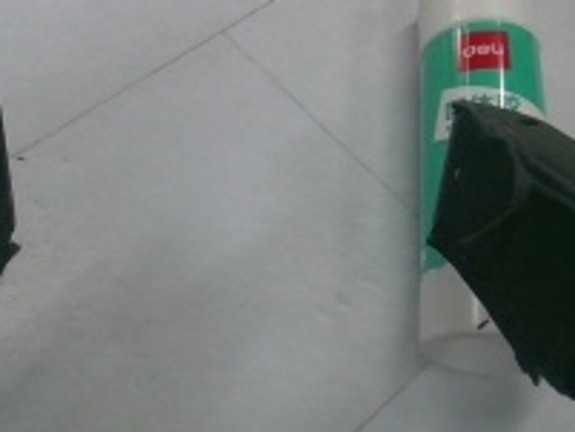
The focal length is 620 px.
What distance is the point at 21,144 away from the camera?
138 mm

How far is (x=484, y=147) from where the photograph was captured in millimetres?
97

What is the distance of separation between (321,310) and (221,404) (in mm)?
29

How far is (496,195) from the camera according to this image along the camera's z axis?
9.4 centimetres

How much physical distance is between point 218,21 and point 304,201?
5.7 centimetres

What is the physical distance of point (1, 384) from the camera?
11.4 cm

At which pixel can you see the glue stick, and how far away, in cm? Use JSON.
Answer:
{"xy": [476, 81], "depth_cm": 13.5}

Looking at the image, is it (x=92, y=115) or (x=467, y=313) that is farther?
(x=92, y=115)

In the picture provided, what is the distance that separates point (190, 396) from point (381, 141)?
2.97 inches

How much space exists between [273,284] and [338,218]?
0.022 m

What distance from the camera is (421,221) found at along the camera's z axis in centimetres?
13.9

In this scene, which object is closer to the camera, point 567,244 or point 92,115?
point 567,244

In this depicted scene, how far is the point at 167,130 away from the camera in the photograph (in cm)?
14.6

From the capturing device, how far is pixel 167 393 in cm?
12.0

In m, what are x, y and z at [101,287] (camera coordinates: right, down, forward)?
(-0.039, 0.015, 0.126)

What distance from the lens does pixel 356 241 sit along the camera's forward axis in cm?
14.1

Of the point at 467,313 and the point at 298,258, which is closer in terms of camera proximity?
the point at 467,313

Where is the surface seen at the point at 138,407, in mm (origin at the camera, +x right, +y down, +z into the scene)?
(-29, 37, 117)
